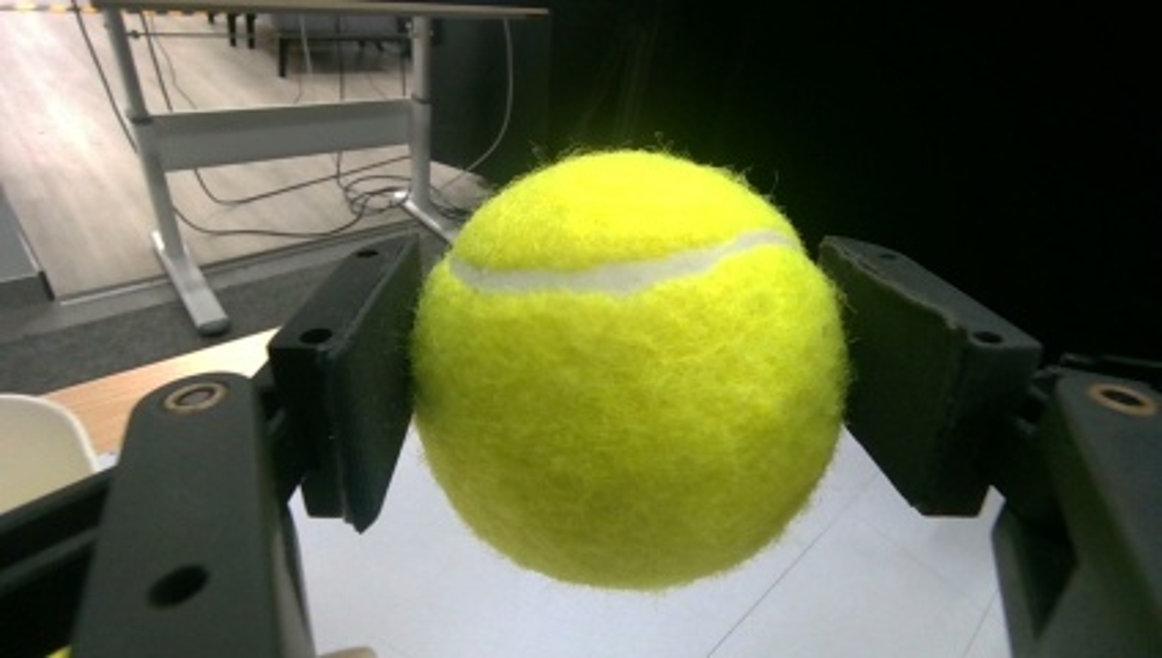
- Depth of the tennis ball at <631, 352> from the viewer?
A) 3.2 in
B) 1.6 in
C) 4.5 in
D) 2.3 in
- D) 2.3 in
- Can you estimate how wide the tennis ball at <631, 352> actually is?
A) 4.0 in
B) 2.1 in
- B) 2.1 in
